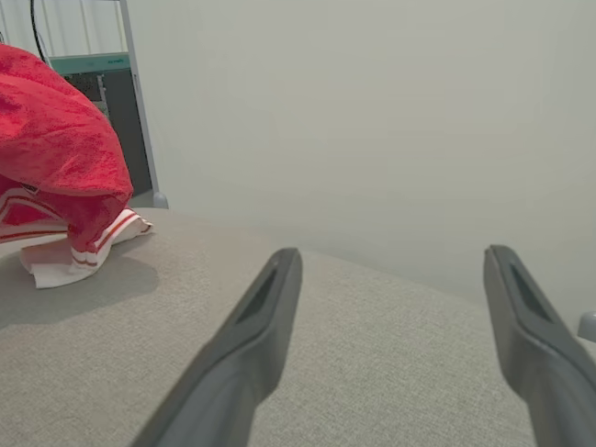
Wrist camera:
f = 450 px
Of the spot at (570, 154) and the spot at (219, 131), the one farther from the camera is the spot at (219, 131).
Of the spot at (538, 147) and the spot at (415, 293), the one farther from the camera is the spot at (538, 147).
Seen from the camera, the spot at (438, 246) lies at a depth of 66.7 centimeters.
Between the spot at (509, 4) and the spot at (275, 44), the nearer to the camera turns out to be the spot at (509, 4).
